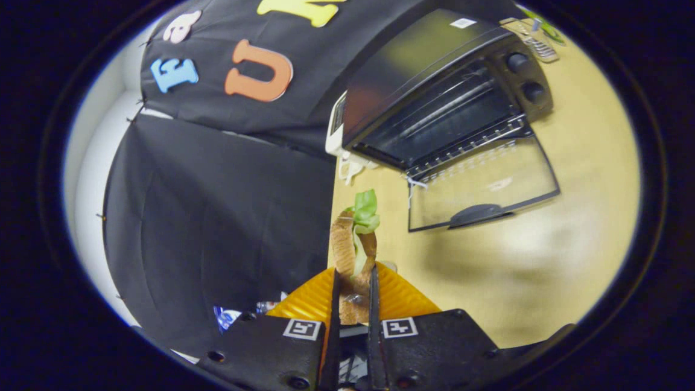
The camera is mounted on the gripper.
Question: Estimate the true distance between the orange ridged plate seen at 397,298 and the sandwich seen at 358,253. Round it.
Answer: ~5 cm.

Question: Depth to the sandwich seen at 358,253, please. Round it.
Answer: ~13 cm.

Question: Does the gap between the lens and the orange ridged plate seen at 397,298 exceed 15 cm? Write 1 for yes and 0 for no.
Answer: 0

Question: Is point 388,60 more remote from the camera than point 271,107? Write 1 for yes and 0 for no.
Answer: 0

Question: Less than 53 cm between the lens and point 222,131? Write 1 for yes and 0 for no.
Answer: 0

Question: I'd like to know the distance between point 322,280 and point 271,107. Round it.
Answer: ~82 cm.

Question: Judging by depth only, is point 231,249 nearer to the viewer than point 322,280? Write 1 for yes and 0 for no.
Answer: 0

